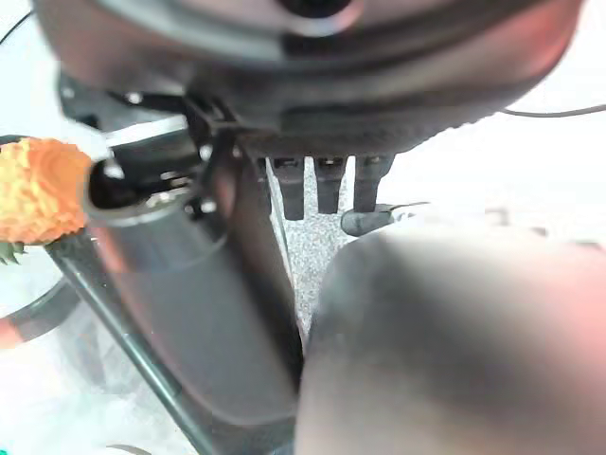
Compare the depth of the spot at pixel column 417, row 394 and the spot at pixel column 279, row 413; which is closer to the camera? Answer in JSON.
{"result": "spot at pixel column 417, row 394"}
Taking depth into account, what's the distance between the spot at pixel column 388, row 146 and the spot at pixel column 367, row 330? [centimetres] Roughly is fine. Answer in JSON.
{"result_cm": 5}
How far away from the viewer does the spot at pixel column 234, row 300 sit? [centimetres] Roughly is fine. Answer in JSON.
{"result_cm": 6}
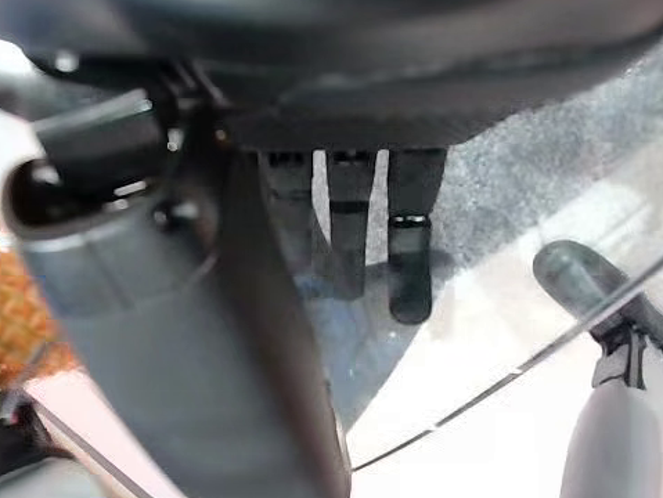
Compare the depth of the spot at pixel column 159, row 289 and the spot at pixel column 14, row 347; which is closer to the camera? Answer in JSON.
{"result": "spot at pixel column 159, row 289"}
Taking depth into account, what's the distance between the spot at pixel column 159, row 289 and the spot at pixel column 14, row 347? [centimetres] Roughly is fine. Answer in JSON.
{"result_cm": 25}
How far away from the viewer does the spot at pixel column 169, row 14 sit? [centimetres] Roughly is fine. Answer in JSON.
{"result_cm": 4}
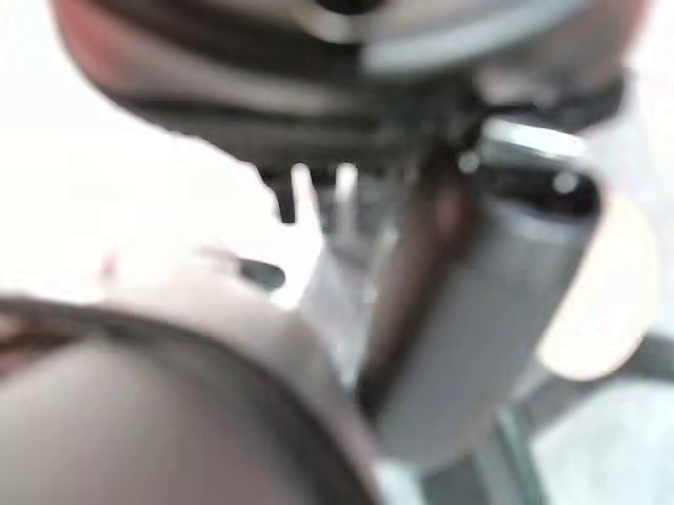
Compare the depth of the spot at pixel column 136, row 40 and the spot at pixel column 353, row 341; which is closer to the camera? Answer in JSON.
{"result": "spot at pixel column 136, row 40"}
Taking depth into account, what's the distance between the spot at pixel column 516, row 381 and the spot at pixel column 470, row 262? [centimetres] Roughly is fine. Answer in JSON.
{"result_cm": 3}
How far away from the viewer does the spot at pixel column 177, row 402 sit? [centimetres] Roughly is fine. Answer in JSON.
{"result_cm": 4}
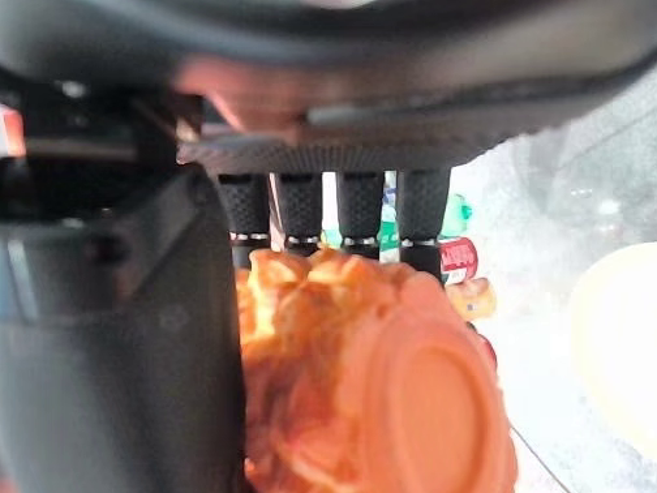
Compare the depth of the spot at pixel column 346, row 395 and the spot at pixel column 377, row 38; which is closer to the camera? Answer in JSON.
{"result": "spot at pixel column 377, row 38"}
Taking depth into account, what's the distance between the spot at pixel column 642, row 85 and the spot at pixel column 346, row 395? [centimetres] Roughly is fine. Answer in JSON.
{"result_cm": 36}
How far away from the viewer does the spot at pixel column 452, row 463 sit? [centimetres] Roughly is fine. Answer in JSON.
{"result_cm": 8}
